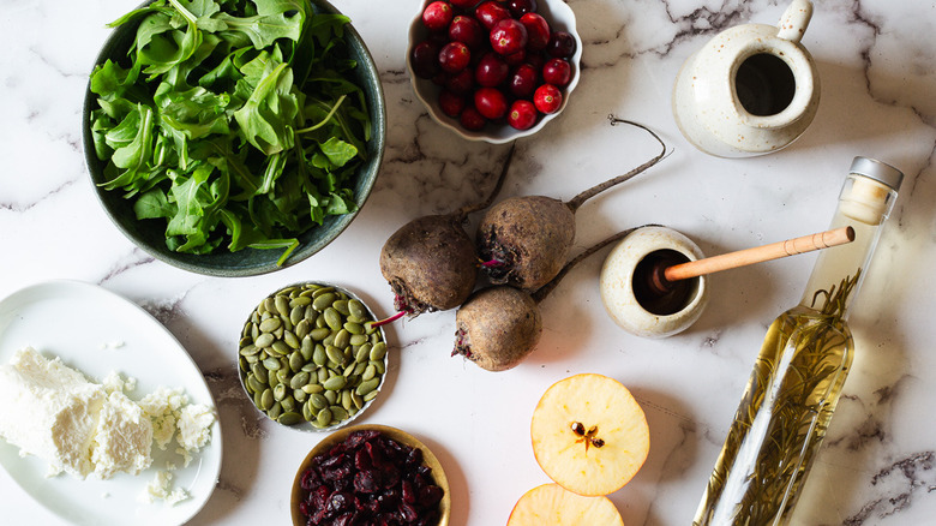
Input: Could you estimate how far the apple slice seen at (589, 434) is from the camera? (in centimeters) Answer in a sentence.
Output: From the viewpoint of this photo, the apple slice seen at (589, 434) is 53 cm away.
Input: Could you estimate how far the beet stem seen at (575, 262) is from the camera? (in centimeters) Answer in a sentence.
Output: From the viewpoint of this photo, the beet stem seen at (575, 262) is 56 cm away.
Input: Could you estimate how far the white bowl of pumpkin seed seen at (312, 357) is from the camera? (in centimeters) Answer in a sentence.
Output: From the viewpoint of this photo, the white bowl of pumpkin seed seen at (312, 357) is 55 cm away.
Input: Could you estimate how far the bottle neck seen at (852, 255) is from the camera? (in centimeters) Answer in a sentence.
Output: From the viewpoint of this photo, the bottle neck seen at (852, 255) is 52 cm away.
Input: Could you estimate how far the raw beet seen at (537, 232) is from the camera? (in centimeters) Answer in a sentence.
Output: From the viewpoint of this photo, the raw beet seen at (537, 232) is 51 cm away.
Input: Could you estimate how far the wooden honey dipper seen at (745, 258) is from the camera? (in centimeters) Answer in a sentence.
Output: From the viewpoint of this photo, the wooden honey dipper seen at (745, 258) is 48 cm away.
